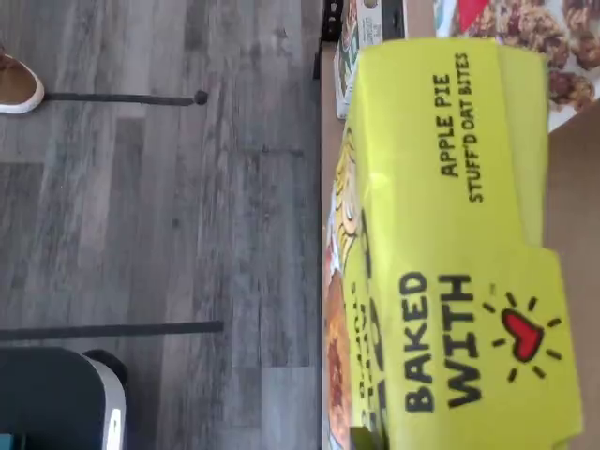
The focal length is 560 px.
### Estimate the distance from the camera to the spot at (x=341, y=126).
about 1069 millimetres

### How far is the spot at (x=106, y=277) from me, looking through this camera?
about 1026 millimetres

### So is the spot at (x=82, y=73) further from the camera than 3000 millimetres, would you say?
no

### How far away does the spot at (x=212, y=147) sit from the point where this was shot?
about 1123 millimetres

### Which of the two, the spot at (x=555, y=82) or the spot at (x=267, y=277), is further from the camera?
the spot at (x=267, y=277)

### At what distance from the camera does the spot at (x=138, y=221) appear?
about 1064 millimetres

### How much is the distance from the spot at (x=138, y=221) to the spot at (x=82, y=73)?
about 352 millimetres

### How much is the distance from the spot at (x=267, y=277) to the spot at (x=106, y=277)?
about 290 millimetres

